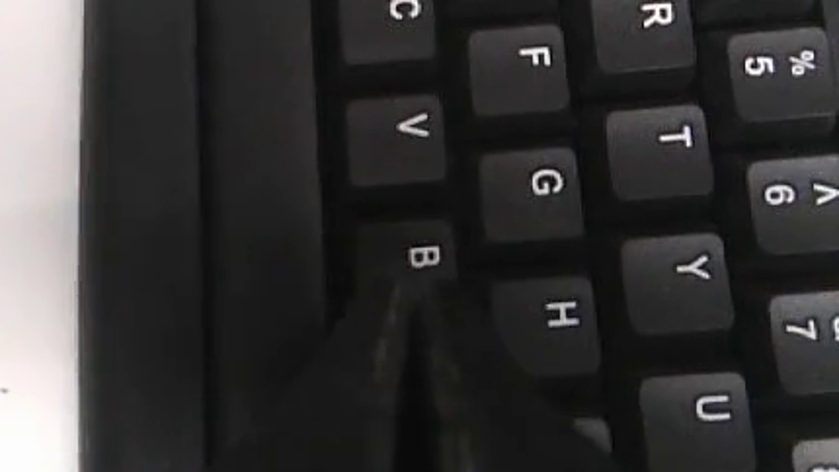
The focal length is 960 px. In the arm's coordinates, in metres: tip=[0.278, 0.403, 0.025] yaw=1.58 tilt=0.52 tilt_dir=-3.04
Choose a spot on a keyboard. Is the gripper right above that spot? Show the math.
Keyboard: at (607, 16)
Going straight down, the gripper lands at: (414, 392)
Offset right in the image ≈ 0.029 m
Offset up in the image ≈ 0.055 m
Image right, in the arm's axes = (cos(yaw), sin(yaw)) = (cos(1.58), sin(1.58)) = (-0.009, 1.000)
Image up, in the arm's axes = (-sin(yaw), cos(yaw)) = (-1.000, -0.009)
Move = offset right · image right + offset up · image up = 0.029 · (-0.009, 1.000) + 0.055 · (-1.000, -0.009) = (-0.055, 0.029) m
Goal = tip + move = (0.278, 0.403) + (-0.055, 0.029) = (0.223, 0.432) m
Length of the move = √((-0.055)² + 0.029²) = 0.062 m
Lined up (within 0.02 m)? 0.062 ≥ 0.02, so no
